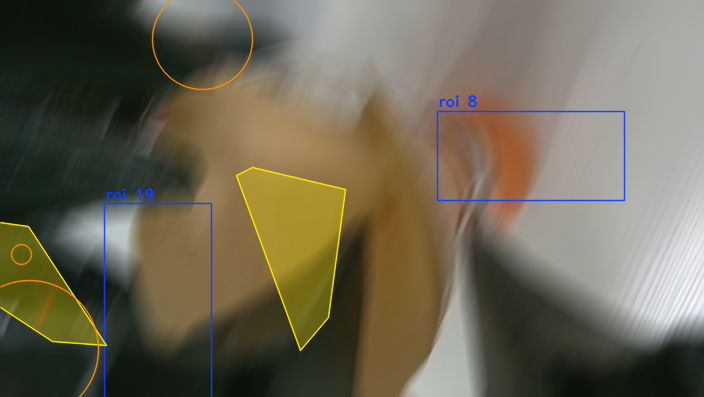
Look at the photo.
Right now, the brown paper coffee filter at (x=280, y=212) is 0.040 m from the gripper tips.
